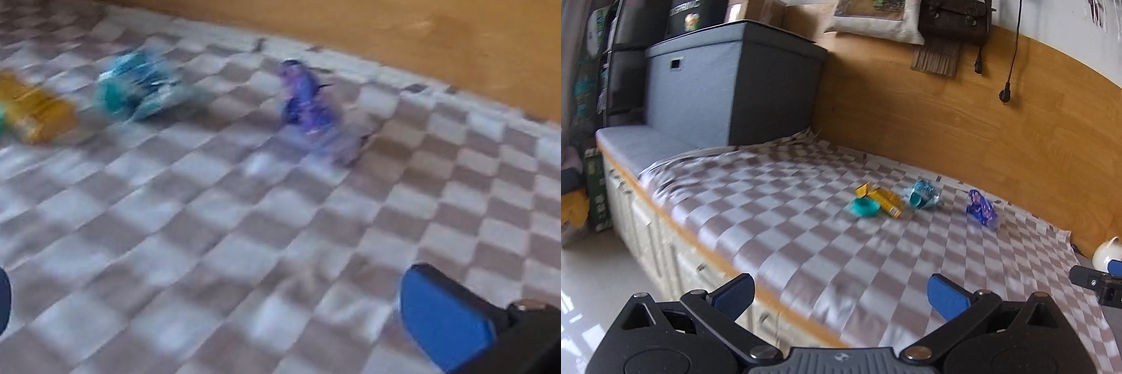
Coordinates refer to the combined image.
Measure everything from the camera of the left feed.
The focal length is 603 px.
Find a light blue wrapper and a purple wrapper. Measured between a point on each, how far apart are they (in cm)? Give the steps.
Light blue wrapper: at (140, 85), depth ≈ 52.7 cm
Purple wrapper: at (311, 108), depth ≈ 48.2 cm
Offset in the image plane ≈ 14.4 cm
Depth offset = 52.7 − 48.2 = 4.5 cm
Total distance = √(offset in the image plane² + depth offset²) = √(14.4² + 4.5²) = 15.1 cm
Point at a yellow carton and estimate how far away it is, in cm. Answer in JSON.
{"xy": [26, 108], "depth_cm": 48.0}
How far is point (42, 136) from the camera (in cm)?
48.3
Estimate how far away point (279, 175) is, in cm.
47.8
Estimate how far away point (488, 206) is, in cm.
45.8
